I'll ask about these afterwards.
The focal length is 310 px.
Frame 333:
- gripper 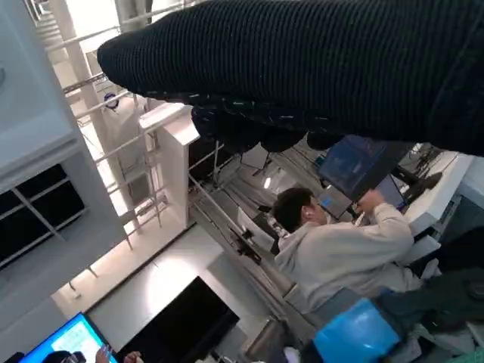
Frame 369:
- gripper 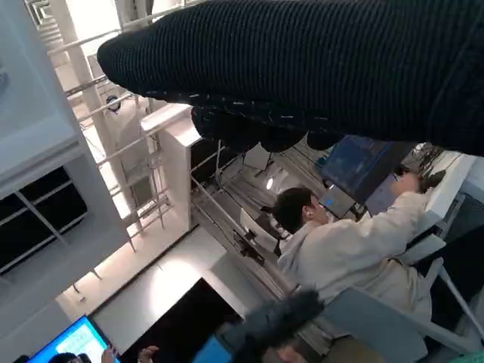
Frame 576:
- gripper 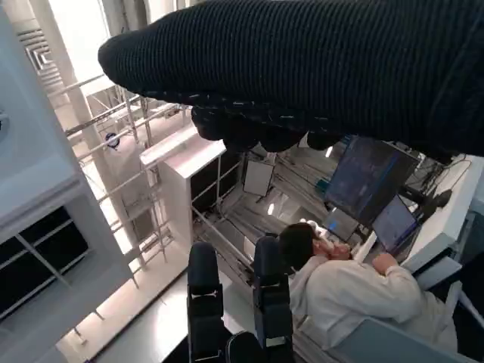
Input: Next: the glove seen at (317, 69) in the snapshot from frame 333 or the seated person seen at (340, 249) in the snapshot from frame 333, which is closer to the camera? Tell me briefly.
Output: That would be the glove.
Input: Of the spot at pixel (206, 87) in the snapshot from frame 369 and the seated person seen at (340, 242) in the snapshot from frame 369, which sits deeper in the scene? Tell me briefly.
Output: I think the seated person seen at (340, 242) in the snapshot from frame 369.
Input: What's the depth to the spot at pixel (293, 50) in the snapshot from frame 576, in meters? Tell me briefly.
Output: Around 0.063 meters.
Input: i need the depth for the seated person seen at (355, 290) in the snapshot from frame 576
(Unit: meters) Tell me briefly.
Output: It's about 0.965 meters away.
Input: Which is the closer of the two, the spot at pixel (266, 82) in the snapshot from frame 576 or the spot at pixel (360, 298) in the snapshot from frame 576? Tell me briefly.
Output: The spot at pixel (266, 82) in the snapshot from frame 576 is nearer.
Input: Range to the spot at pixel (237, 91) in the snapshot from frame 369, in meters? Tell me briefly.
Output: 0.069 meters.
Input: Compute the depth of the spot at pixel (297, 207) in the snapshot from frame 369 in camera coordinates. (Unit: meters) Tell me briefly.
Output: The spot at pixel (297, 207) in the snapshot from frame 369 sits about 1.187 meters away.
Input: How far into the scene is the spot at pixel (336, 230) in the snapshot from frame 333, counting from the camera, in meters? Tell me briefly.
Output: Depth: 1.096 meters.
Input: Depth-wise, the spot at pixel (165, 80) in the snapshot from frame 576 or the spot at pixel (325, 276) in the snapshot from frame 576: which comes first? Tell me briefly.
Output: Should be the spot at pixel (165, 80) in the snapshot from frame 576.
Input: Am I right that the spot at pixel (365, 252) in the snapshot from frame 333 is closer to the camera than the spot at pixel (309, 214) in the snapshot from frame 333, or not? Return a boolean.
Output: True
